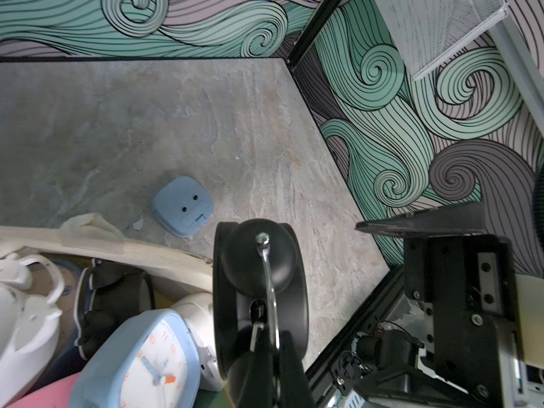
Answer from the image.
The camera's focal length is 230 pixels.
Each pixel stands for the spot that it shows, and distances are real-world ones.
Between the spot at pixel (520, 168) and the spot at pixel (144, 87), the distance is 81cm.
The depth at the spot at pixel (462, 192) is 57cm.
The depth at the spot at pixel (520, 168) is 48cm.
